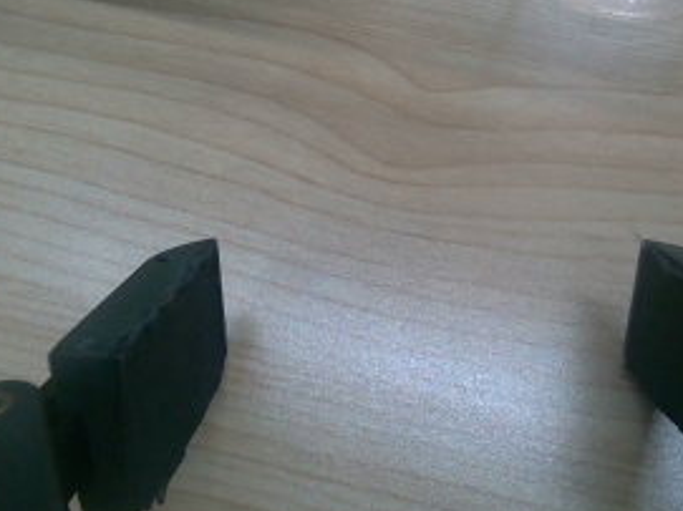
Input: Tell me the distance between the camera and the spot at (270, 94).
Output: Around 5.4 in
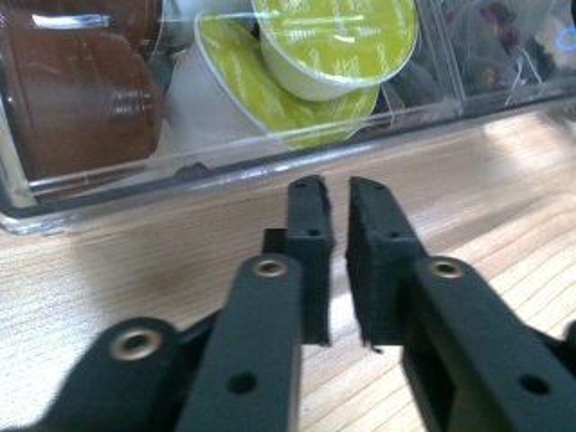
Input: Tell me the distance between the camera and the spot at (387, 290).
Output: Around 3.3 in
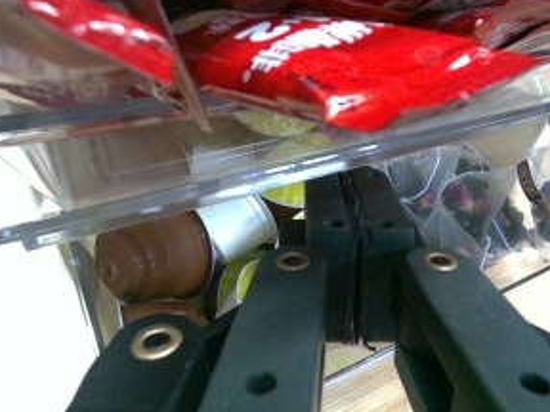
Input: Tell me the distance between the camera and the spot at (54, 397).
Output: Around 8.6 in
